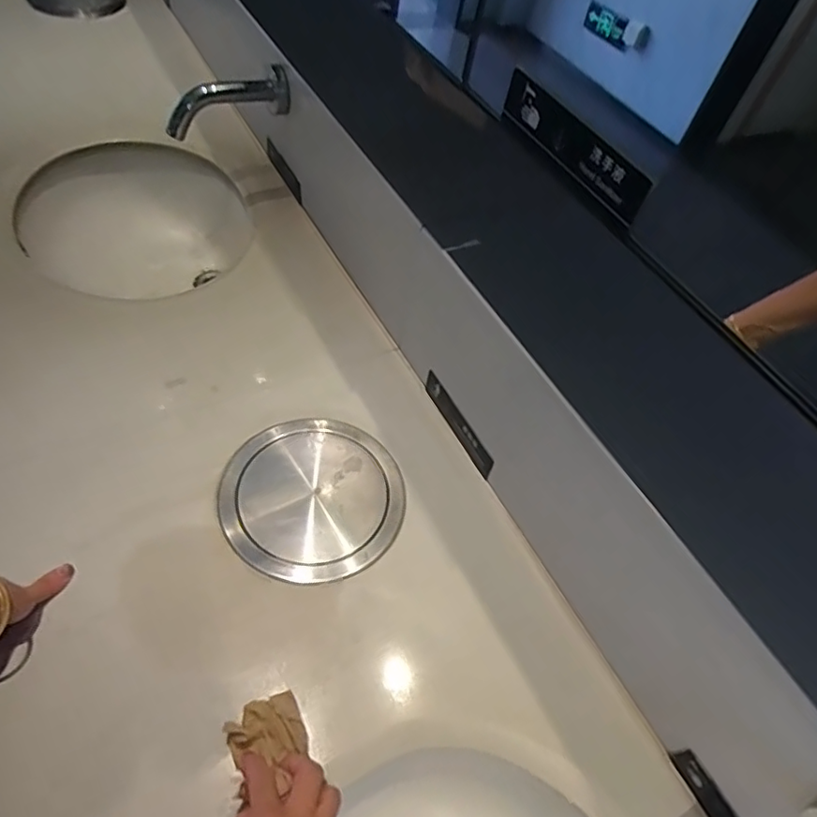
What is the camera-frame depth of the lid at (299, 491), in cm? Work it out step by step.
Edges: (215, 501), (406, 501)
Physical size across the view ~ 21.2 cm
Apparent size = 406 - 215 = 191 px
Focal length ~ 590 px
Depth = focal length * physical size / apparent size = 590 * 21.2 / 191 = 65.5 cm
